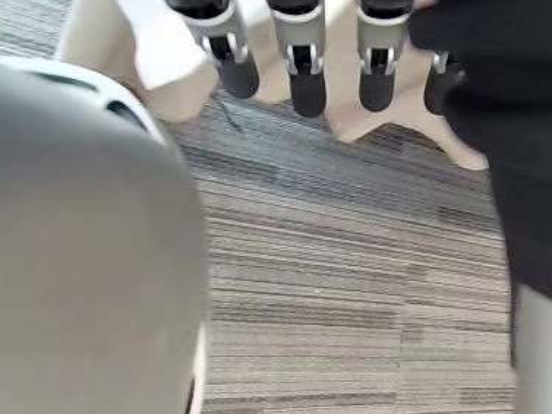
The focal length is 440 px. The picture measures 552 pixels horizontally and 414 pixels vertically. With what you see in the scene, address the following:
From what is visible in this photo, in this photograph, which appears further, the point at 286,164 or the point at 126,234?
the point at 286,164

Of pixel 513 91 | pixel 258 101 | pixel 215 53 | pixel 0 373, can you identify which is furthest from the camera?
pixel 258 101

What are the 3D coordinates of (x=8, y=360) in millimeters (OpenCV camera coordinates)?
(-64, 37, 124)

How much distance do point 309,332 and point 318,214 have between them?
0.503ft

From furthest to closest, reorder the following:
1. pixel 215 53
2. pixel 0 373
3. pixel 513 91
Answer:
pixel 215 53 > pixel 0 373 > pixel 513 91

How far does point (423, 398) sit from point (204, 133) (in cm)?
48.5

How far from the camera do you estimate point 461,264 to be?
674 mm

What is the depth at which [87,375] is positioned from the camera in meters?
0.144

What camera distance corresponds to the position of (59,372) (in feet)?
0.445

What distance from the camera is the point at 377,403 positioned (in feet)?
2.027

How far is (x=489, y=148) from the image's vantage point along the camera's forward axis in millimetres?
61

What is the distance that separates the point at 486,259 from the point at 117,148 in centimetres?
66.9

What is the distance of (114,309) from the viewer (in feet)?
0.502

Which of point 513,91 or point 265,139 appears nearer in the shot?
point 513,91

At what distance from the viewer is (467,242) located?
68.0 centimetres

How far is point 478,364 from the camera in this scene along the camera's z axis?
2.227 ft

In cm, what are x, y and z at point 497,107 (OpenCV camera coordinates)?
(3.1, -1.4, 5.7)

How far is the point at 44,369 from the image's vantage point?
132 mm

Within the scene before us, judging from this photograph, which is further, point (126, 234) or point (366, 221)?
point (366, 221)

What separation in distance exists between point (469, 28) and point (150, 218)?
0.462 feet

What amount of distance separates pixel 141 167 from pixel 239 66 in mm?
53

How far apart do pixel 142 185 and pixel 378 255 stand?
1.638ft

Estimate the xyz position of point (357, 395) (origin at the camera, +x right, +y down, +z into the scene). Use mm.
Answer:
(113, 254, 609)
